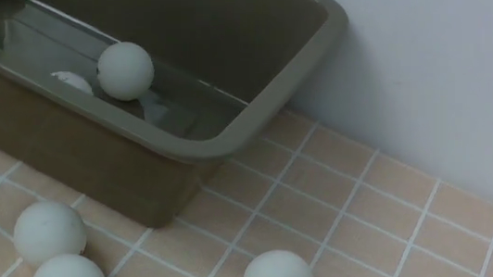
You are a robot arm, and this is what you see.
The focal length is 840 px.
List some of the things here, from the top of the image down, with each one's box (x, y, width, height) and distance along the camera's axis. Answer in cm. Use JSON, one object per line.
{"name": "white ball", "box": [97, 42, 58, 59], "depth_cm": 56.8}
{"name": "white ball", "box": [13, 201, 74, 66], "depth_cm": 44.8}

